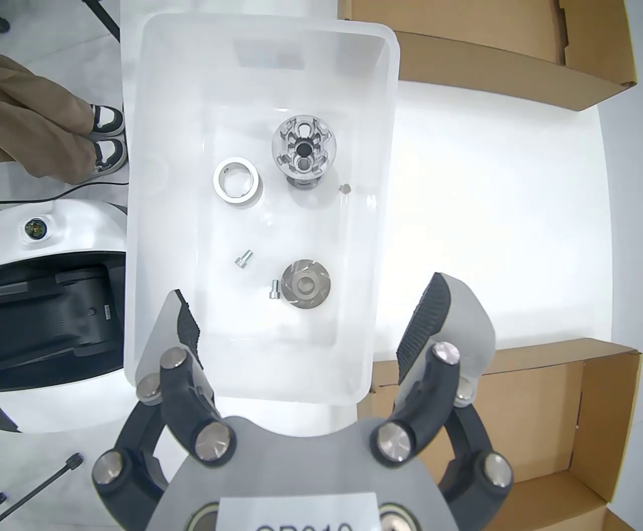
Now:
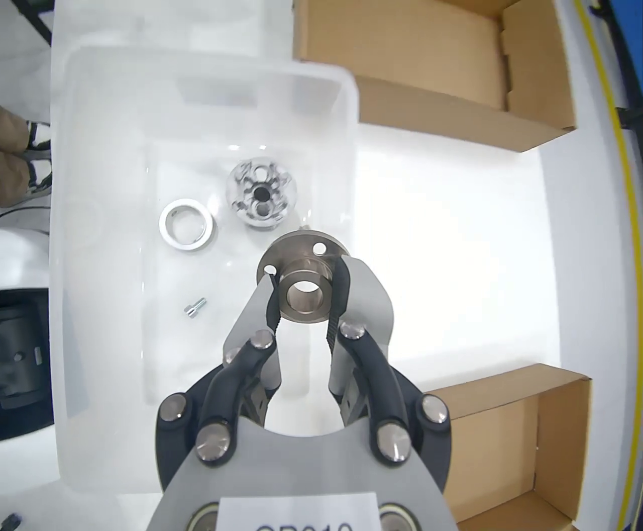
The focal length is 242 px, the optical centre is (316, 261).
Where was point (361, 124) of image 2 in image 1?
[402, 82]
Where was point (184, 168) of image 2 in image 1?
[235, 130]
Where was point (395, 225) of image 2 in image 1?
[435, 185]
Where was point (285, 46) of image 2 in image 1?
[329, 9]
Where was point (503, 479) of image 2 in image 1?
[535, 454]
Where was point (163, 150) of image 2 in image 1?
[218, 114]
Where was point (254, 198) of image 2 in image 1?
[297, 153]
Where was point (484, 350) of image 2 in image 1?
[525, 318]
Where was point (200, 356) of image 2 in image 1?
[247, 299]
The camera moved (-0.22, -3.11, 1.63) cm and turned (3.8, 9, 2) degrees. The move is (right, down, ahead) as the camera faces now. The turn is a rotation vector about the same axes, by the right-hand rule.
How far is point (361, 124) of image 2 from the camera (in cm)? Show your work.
Same point in image 1: (402, 82)
Lens distortion: too large to triangulate
Depth by eye ≈ 27.8 cm
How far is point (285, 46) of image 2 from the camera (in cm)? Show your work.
Same point in image 1: (329, 9)
Lens distortion: too large to triangulate
Depth by eye ≈ 26.6 cm
